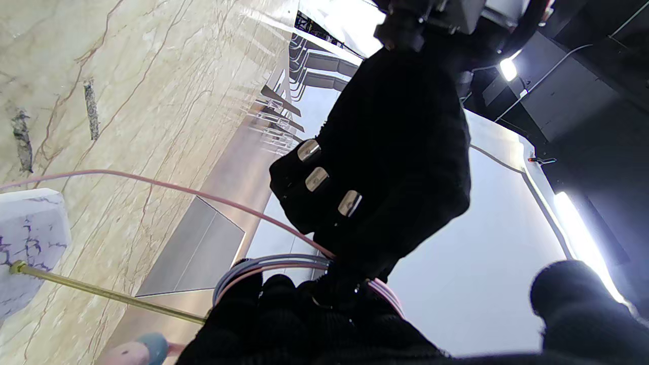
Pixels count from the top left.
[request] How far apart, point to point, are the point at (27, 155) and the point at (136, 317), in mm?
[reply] 368
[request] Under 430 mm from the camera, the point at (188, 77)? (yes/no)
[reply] Yes.
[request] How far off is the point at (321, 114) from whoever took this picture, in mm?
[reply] 1004
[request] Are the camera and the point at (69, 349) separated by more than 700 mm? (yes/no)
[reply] No.
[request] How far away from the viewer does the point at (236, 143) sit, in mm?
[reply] 729
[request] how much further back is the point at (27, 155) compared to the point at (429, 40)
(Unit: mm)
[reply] 43
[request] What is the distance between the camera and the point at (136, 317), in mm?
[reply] 434
